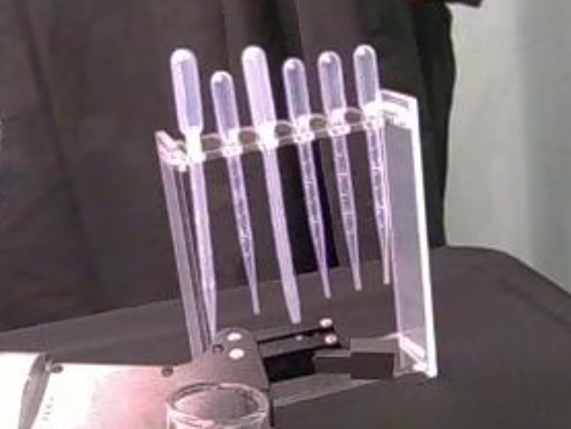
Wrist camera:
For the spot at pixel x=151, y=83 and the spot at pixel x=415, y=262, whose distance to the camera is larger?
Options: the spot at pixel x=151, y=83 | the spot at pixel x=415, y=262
the spot at pixel x=151, y=83
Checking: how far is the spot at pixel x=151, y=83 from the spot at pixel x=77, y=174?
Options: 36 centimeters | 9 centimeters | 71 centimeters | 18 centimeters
18 centimeters
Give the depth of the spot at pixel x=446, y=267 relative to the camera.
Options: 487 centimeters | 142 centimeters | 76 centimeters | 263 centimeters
76 centimeters
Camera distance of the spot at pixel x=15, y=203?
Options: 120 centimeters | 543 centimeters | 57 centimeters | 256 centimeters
120 centimeters
